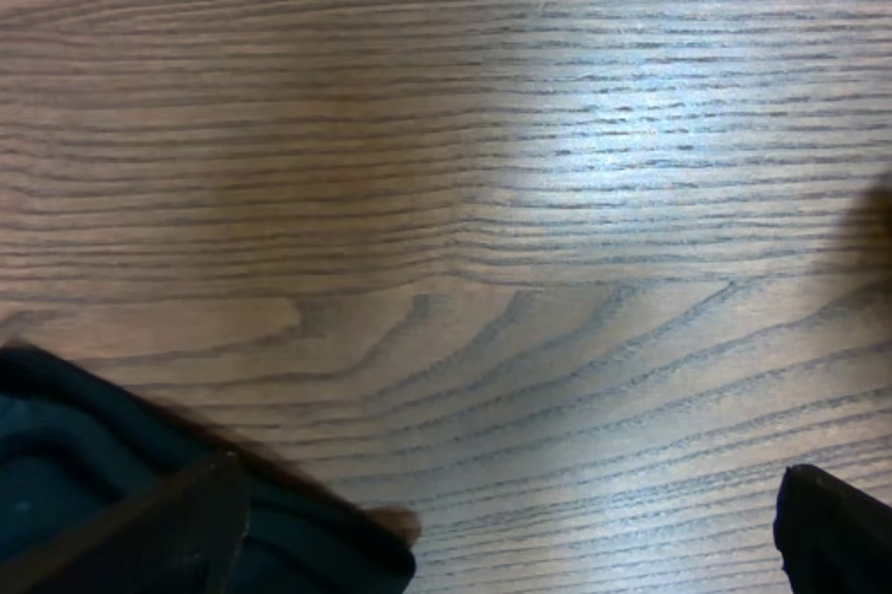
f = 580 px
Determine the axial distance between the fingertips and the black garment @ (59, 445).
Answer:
Roughly 2.4 inches.
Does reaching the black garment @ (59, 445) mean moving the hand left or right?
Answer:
Left.
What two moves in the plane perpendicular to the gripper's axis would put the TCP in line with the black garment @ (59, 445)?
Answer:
5.4 inches left and 1.9 inches down.
